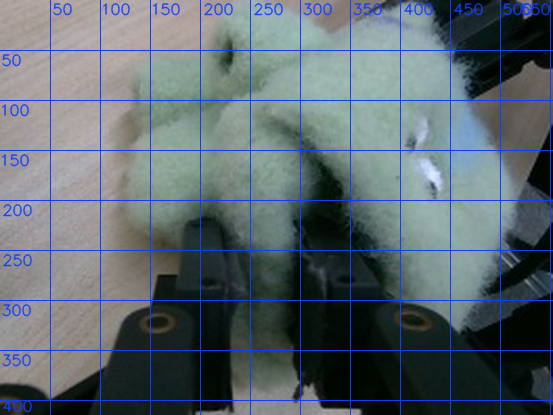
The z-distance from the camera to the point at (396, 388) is 2.3 inches.
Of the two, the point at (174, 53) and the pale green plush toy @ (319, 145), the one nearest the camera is the pale green plush toy @ (319, 145).
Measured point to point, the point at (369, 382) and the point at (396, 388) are 0.5 inches apart.
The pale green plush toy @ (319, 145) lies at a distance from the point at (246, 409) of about 2.5 inches.
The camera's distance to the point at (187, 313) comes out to 2.6 inches.
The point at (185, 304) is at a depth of 2.7 inches.
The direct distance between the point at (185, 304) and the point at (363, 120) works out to 1.9 inches.
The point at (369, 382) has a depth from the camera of 2.8 inches.
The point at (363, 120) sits 3.6 inches from the camera.
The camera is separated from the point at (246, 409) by 4.1 inches.
